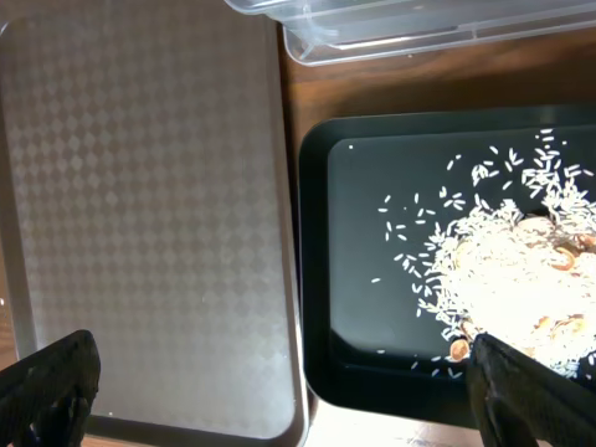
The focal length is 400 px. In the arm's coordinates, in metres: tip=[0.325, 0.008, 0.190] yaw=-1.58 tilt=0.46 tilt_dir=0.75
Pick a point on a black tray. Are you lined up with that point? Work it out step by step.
Black tray: pixel (371, 157)
Spot straight below the gripper: (371, 245)
Offset right in the image ≈ -0.001 m
Offset up in the image ≈ 0.061 m
Image right, in the arm's axes = (cos(yaw), sin(yaw)) = (cos(-1.58), sin(-1.58)) = (-0.009, -1.000)
Image up, in the arm's axes = (-sin(yaw), cos(yaw)) = (1.000, -0.009)
Move = offset right × image right + offset up × image up = -0.001 × (-0.009, -1.000) + 0.061 × (1.000, -0.009) = (0.061, 0.000) m
Target = tip + move = (0.325, 0.008) + (0.061, 0.000) = (0.386, 0.008) m
Distance to move = √(0.061² + 0.000²) = 0.061 m
Lined up (within 0.02 m)? 0.061 ≥ 0.02, so no
